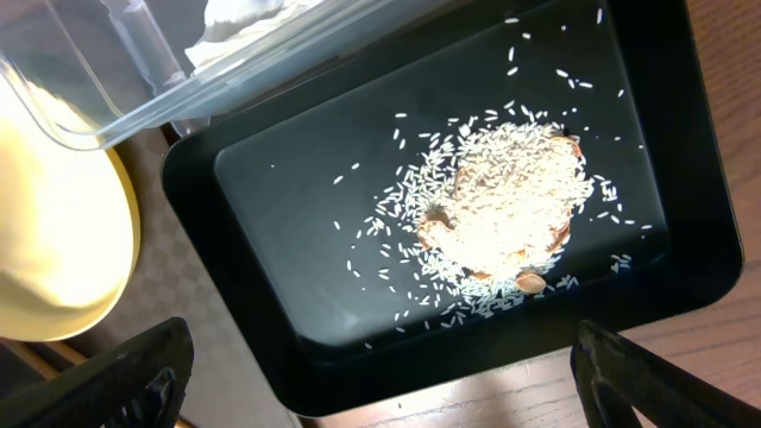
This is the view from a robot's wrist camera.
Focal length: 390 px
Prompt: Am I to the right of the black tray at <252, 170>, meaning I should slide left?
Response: Yes

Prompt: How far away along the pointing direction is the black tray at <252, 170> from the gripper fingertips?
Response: The black tray at <252, 170> is 6.4 inches ahead.

